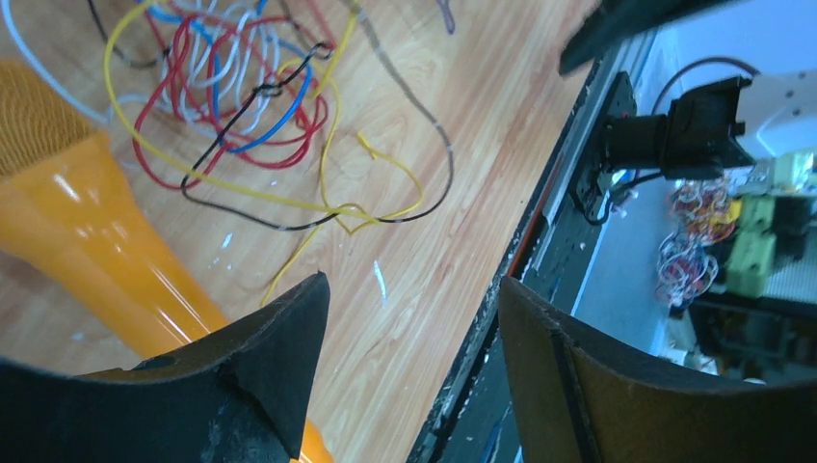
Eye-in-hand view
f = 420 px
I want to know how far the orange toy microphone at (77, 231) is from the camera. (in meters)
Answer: The depth is 0.132 m.
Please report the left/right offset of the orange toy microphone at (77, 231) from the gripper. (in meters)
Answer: Just about 0.107 m to the left.
